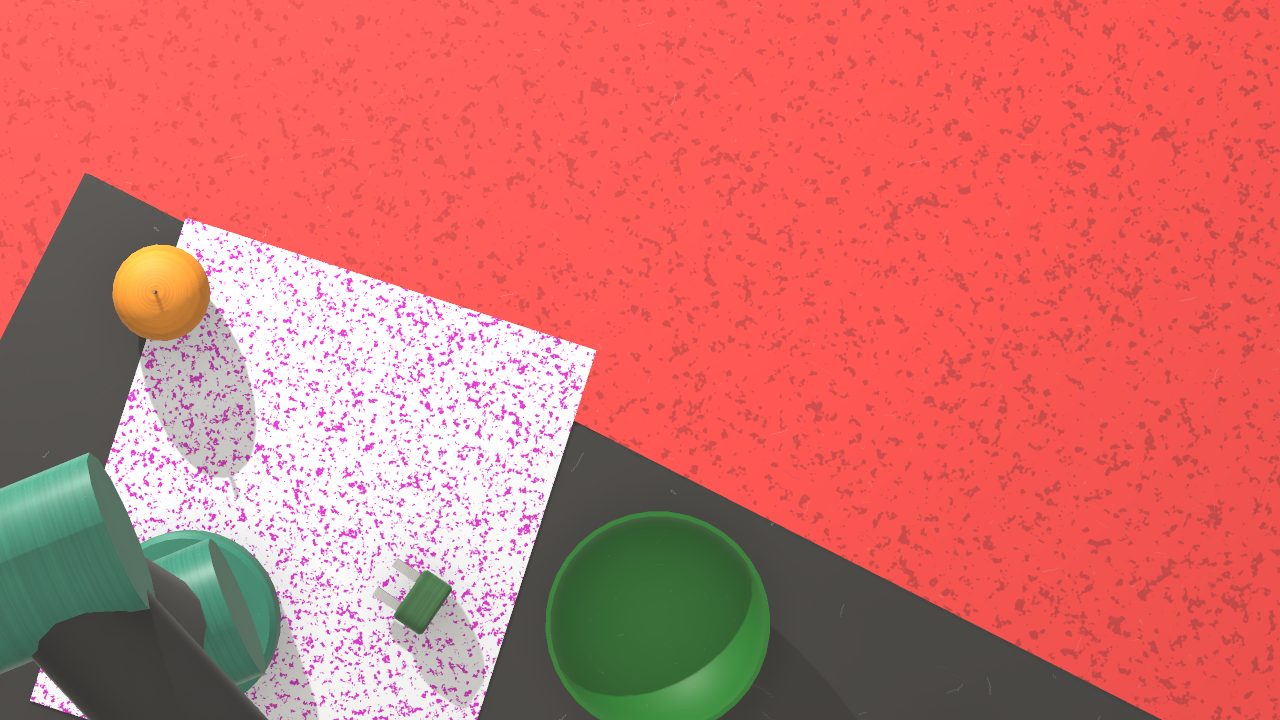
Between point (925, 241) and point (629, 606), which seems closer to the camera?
point (629, 606)

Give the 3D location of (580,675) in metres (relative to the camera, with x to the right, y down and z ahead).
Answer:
(-0.038, 0.200, 2.276)

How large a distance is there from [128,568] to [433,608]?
467mm

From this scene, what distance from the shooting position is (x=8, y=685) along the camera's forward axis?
2.304 m

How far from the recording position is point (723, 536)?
2252mm

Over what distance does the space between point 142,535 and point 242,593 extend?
8.4 cm

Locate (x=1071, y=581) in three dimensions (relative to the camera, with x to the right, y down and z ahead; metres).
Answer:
(0.360, 0.185, 2.989)

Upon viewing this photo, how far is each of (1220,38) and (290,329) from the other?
1.017 meters

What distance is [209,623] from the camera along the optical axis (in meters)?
2.129

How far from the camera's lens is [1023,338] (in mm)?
2988

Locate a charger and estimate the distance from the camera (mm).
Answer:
(417, 598), 2278 mm

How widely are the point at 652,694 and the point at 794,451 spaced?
0.722 meters

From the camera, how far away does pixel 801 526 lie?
9.805ft

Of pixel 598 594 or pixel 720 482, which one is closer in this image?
pixel 598 594

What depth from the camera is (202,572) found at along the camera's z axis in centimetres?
213.7

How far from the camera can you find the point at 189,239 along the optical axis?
230.2 cm

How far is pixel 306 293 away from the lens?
2302 mm

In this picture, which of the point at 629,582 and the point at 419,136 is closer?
the point at 629,582
